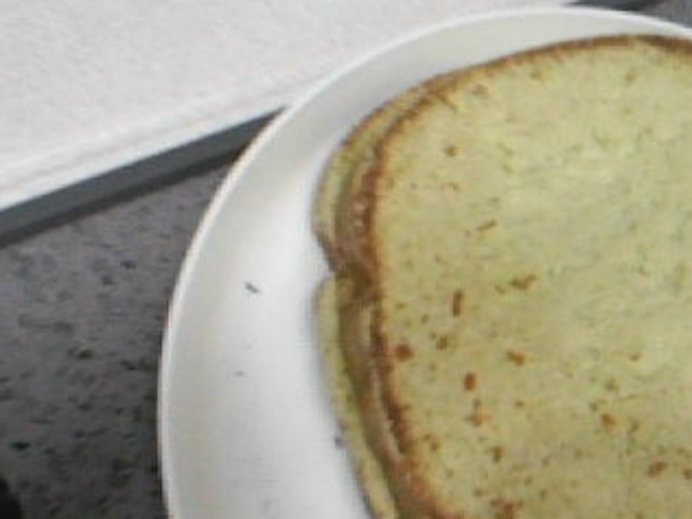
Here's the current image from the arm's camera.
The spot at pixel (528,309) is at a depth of 195 mm.
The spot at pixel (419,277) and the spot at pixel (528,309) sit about 21 mm from each other.
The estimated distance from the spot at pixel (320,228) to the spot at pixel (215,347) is 32 mm.
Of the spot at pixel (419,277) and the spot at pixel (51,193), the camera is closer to the spot at pixel (419,277).
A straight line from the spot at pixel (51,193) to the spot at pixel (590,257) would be 111 mm long.
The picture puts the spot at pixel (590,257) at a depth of 200 mm.
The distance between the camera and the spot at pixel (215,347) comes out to 218 mm.
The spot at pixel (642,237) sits 204 mm from the camera.
